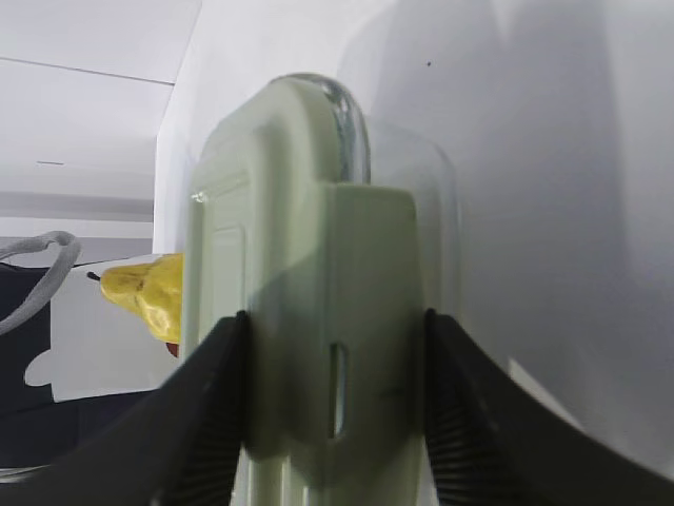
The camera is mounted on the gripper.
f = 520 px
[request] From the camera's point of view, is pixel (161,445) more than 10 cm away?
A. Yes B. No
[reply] B
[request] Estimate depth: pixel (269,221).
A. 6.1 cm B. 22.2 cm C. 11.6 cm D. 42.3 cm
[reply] C
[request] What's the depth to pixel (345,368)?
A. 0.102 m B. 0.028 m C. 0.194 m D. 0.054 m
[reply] A
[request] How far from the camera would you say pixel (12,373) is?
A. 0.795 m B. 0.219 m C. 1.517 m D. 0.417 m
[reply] D
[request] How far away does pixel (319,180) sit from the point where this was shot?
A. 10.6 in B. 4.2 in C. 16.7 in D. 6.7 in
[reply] B
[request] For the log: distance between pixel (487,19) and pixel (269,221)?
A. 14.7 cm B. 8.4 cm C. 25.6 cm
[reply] B
